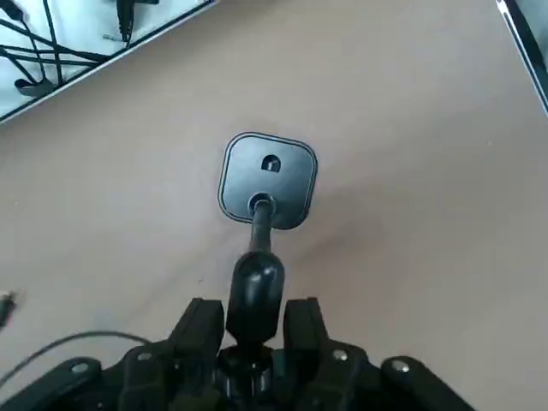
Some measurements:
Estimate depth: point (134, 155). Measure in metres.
0.451 m
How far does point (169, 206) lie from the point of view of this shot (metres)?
0.459 m
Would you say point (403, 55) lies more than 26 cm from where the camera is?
yes
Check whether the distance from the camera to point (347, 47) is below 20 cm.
no
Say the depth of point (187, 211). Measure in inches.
18.1 in
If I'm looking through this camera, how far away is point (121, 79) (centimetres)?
44.2 cm
